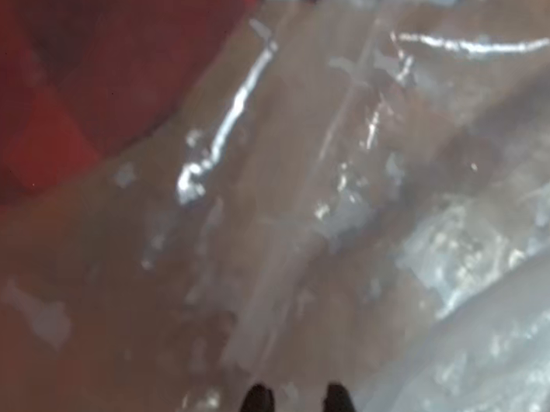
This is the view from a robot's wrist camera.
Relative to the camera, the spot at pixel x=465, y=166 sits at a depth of 12.2cm.
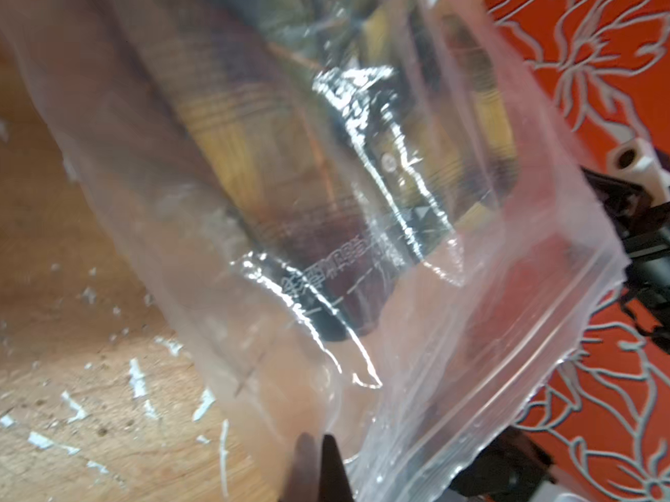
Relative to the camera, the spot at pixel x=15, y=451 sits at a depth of 13.2cm.
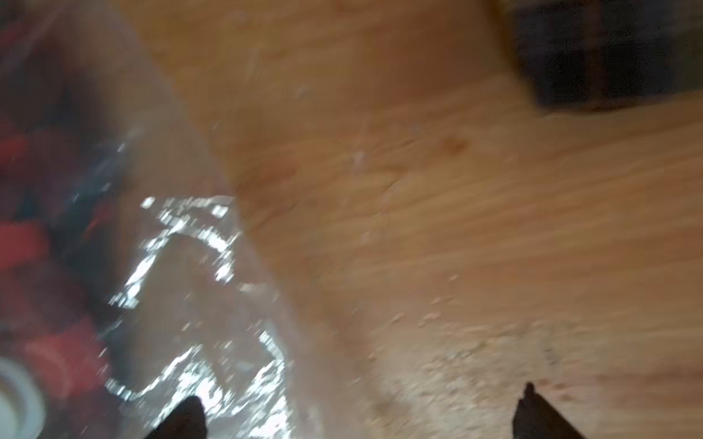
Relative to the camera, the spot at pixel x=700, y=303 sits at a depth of 15.7cm.
